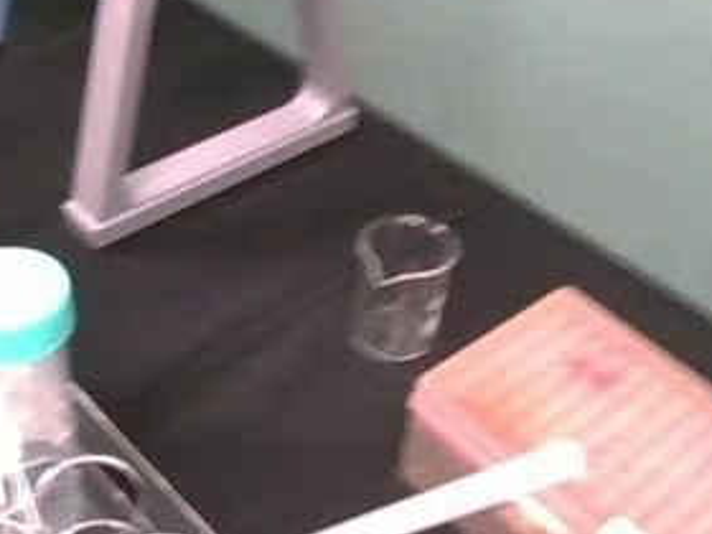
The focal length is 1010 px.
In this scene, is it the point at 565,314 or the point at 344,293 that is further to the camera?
the point at 344,293

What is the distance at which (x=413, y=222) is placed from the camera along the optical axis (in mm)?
416

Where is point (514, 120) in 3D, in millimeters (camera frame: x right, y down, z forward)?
(127, -117, 842)

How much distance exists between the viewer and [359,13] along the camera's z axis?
917 millimetres

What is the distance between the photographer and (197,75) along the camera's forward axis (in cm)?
56.9

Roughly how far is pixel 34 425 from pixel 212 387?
0.429 ft

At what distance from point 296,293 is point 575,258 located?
136 mm

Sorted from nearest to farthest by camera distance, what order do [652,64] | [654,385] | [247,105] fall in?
[654,385] → [247,105] → [652,64]

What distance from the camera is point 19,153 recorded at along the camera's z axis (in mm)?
497

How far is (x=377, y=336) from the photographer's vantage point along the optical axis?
1.357 ft

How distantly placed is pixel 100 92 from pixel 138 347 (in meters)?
0.107

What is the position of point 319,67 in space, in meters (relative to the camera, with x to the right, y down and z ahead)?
(-0.020, -0.099, 0.513)

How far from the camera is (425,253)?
0.418 meters

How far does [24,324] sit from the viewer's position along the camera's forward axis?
9.78 inches

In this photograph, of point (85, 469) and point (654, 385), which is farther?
point (654, 385)

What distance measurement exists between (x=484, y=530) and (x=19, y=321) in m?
0.182

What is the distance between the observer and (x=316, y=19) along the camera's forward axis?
1.606 ft

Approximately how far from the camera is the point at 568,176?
0.828m

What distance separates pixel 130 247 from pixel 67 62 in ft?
0.534

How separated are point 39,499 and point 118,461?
0.097 feet

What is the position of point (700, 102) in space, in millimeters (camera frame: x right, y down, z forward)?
(234, -110, 720)

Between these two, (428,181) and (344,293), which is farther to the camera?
(428,181)

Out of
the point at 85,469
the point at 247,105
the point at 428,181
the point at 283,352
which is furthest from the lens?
the point at 247,105
